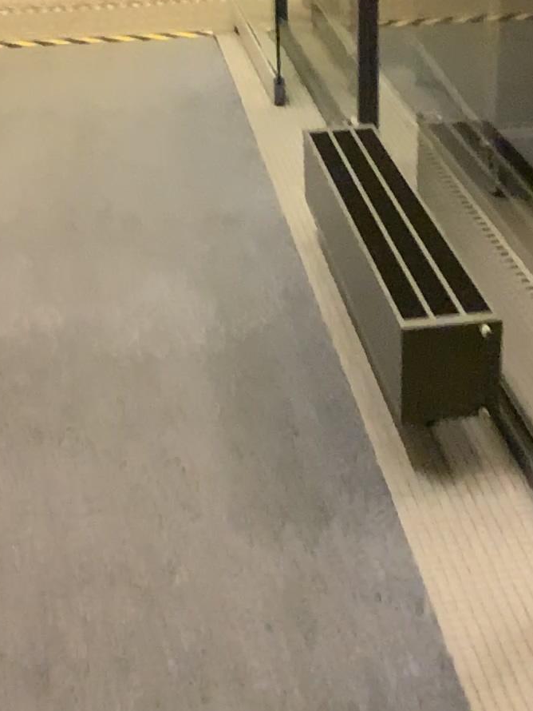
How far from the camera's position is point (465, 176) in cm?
328

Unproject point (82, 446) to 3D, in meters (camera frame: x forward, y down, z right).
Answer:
(2.58, 0.18, -0.37)

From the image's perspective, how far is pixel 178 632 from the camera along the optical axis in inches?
81.9

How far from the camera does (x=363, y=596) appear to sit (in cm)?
214

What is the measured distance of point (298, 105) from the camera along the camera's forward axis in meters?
4.43

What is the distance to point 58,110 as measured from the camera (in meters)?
4.51

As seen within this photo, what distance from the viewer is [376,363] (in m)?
2.80

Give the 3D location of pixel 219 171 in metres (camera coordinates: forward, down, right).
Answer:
(3.92, -0.57, -0.15)

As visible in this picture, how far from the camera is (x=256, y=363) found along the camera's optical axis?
285 cm

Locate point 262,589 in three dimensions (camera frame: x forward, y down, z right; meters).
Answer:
(2.16, 0.39, -0.01)

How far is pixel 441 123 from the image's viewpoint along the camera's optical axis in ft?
11.8

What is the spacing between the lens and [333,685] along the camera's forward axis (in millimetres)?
1955
